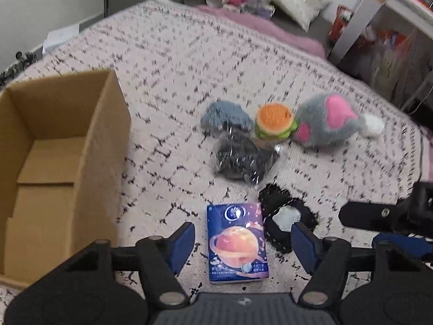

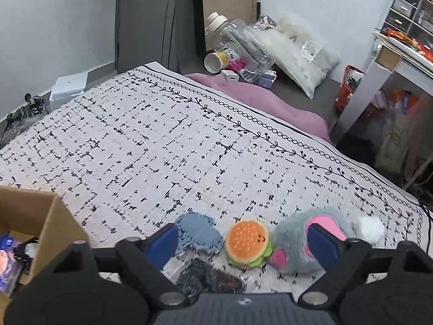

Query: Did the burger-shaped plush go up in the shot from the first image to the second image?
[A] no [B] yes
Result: A
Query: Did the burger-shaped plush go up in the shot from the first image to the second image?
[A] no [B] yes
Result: A
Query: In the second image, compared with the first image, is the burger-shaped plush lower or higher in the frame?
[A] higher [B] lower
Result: B
